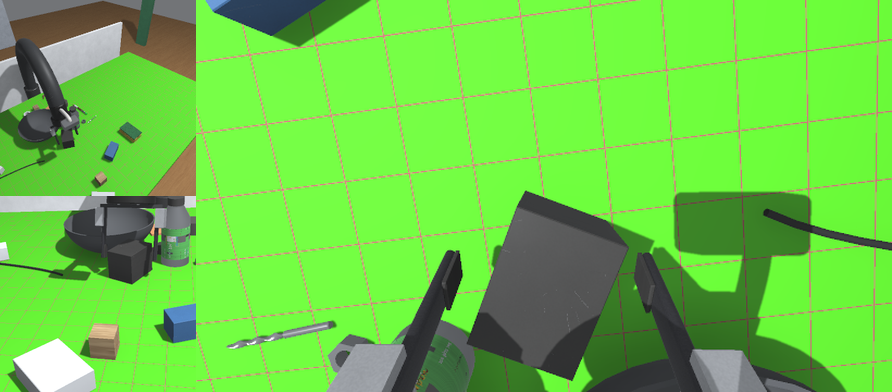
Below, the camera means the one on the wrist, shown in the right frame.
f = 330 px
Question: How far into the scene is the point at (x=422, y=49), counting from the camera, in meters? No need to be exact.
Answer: About 0.18 meters.

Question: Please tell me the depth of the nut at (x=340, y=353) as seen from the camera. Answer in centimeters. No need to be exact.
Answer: 20 centimeters, roughly.

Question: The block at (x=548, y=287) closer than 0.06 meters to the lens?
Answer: No

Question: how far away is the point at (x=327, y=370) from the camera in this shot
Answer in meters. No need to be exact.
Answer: Somewhere near 0.21 meters.

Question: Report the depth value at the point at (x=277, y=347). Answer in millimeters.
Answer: About 206 millimeters.

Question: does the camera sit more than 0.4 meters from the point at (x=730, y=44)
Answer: No

